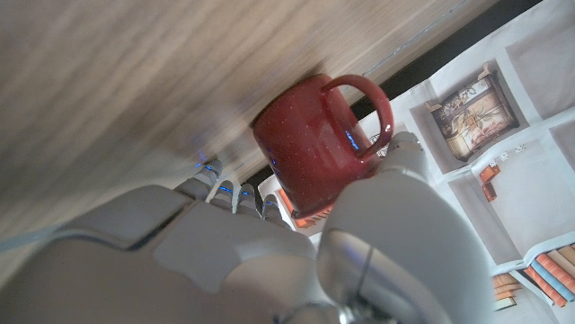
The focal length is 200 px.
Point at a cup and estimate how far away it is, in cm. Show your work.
Position in the image: (318, 149)
Edges: (271, 165), (390, 108)
Apparent size = √((390 - 271)² + (165 - 108)²) = 132 px
True size ≈ 8.7 cm
Distance from the camera = focal length · true size / apparent size = 200 · 8.7 / 132 = 13.2 cm
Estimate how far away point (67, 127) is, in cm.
6.2
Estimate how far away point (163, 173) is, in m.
0.144
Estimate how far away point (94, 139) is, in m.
0.073
